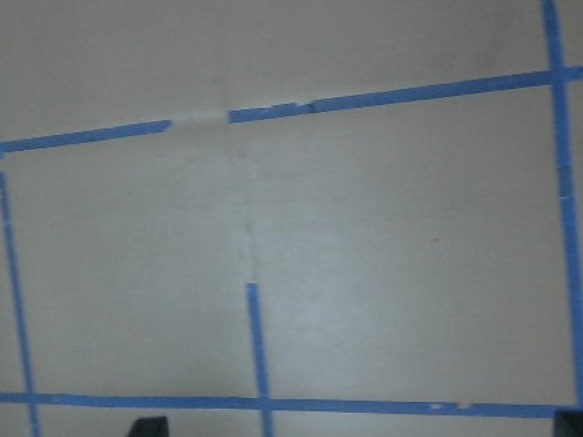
**Estimate how far from the lens the point at <464, 49> is. Measure in cm.**
44.0 cm

**Depth estimate for the point at <332, 408>, please. Measure in cm.**
50.4 cm

**how far away is the point at <200, 65> from the camera in this shot
Measure in cm.**
50.8 cm

